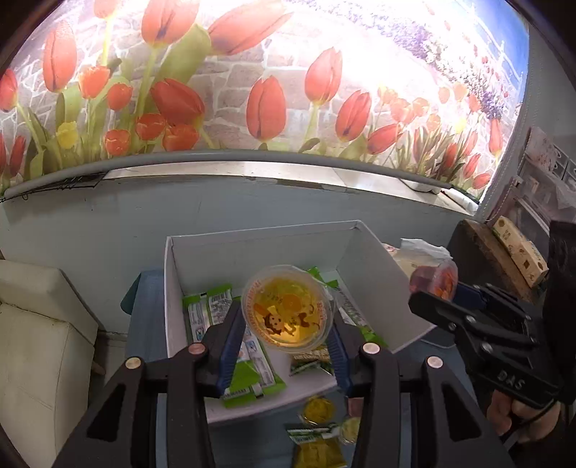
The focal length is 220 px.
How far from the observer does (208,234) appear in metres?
0.258

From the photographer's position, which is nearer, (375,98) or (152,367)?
(152,367)

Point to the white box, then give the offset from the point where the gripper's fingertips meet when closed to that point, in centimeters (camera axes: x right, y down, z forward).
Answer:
(374, 274), offset (14.0, 0.5, 19.1)

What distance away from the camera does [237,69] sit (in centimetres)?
22.0

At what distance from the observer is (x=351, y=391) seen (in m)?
0.065

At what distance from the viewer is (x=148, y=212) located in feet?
1.199

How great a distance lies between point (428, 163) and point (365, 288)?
0.348 metres

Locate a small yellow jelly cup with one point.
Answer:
(319, 410)

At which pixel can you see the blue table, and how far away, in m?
(148, 324), 0.268 m

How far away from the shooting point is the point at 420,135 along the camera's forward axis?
355 mm

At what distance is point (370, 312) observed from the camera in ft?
1.092

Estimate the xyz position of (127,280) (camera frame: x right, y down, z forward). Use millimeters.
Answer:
(-411, 86, 470)

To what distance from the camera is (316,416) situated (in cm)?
21.3

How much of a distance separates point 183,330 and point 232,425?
133mm

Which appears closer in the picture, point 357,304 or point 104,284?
point 357,304

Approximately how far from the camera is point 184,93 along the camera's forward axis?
8.84 inches

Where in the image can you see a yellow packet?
(319,452)

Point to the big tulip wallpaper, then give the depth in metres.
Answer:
[252,90], 0.249 metres

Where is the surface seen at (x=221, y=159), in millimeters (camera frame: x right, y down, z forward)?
(-95, -132, 303)

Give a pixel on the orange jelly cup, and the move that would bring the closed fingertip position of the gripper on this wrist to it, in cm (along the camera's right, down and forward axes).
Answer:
(288, 310), offset (0.2, -0.6, -2.9)

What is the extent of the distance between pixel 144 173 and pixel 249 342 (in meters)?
0.334

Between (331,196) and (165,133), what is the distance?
32.1 centimetres
